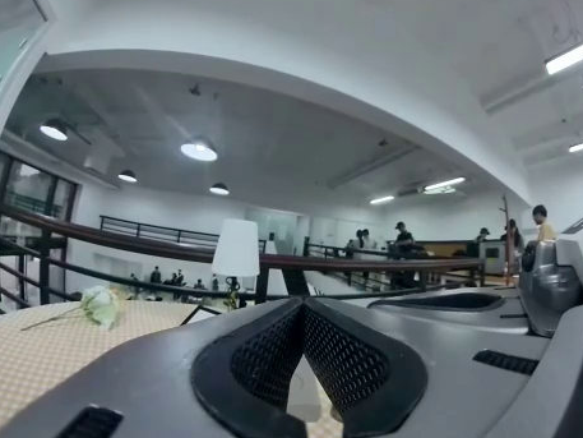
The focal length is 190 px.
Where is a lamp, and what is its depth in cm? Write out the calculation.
Pixel: (237, 245)
Edge pixels: (213, 264), (258, 264)
Size in the image = 258 - 213 = 45 px
Physical size ≈ 13.6 cm
Depth = focal length · physical size / size in the image = 190 · 13.6 / 45 = 57.4 cm
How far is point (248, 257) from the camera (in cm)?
56.6
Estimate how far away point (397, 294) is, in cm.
130.4
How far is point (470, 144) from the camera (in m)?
1.836
